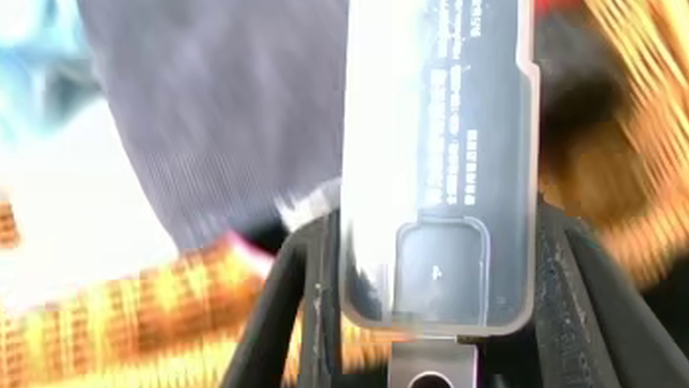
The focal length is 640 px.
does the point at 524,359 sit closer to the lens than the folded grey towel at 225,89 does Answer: no
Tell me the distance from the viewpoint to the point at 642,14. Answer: 8.6 in
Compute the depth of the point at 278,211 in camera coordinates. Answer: 7.6 in
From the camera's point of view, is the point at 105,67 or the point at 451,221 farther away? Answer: the point at 105,67
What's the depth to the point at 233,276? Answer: 10.3 in
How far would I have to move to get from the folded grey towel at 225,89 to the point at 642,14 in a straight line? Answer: 5.6 in
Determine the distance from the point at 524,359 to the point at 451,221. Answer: 5.9 in
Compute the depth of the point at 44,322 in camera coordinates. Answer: 10.5 in
